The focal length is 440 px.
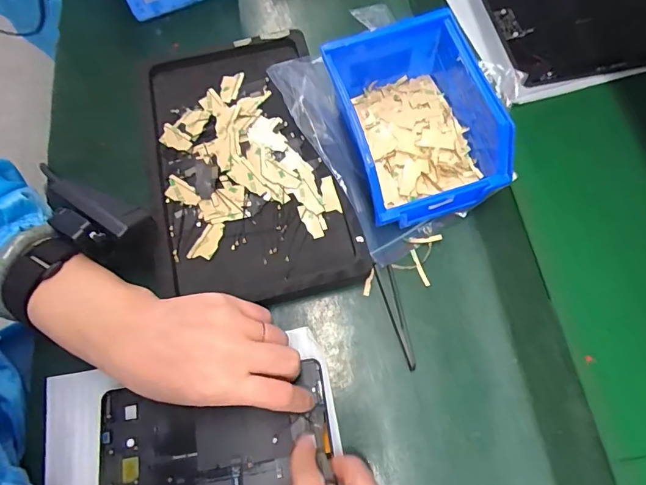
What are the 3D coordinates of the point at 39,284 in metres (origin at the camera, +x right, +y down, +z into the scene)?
(-0.178, 0.026, 0.275)

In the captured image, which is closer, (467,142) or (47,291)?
(47,291)

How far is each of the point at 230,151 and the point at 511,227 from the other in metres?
0.24

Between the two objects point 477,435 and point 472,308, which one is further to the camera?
point 472,308

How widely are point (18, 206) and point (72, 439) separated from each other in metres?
0.17

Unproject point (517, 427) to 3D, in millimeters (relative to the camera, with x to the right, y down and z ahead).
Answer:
(130, 123, 293)

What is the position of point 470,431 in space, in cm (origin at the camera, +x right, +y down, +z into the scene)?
(9.9, 12.7, 29.5)

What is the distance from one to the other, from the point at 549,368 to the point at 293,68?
1.019ft

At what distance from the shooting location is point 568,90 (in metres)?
0.41

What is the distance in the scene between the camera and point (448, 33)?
35.4 centimetres

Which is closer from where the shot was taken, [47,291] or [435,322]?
[47,291]

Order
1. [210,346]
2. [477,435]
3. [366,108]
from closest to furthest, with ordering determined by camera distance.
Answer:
[210,346]
[477,435]
[366,108]

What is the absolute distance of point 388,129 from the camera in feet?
1.19

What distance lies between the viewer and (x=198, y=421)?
1.009 ft

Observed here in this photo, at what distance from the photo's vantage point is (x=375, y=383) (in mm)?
313

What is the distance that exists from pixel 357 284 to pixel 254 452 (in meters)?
0.14

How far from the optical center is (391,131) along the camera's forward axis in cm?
36.3

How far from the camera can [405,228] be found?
350 mm

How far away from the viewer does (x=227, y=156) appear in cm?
37.1

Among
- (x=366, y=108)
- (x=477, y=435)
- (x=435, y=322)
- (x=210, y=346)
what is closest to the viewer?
(x=210, y=346)

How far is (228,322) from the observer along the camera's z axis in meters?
0.27

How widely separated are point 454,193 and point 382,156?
2.66 inches

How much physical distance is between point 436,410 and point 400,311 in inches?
2.84
